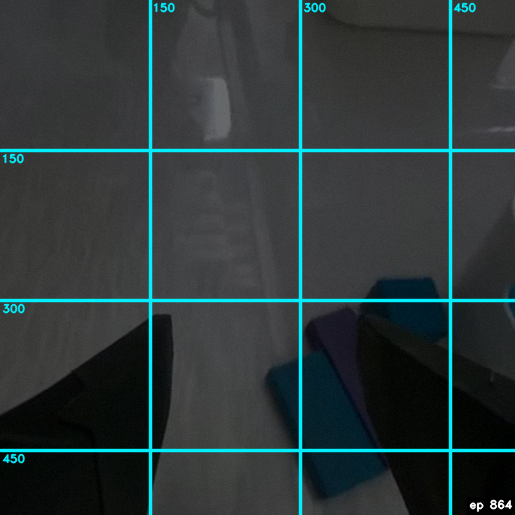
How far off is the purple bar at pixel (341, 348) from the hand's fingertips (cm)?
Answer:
13.3 centimetres
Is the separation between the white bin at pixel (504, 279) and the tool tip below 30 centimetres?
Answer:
yes
